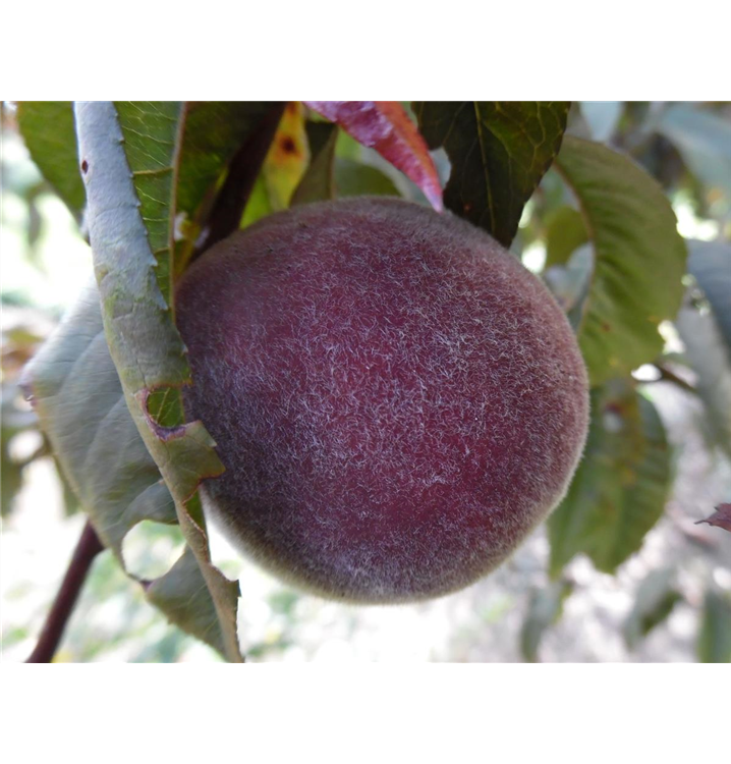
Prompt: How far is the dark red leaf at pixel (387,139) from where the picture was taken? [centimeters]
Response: 16.5 cm.

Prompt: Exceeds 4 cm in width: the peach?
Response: Yes.

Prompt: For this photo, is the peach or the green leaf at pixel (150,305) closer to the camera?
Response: The green leaf.

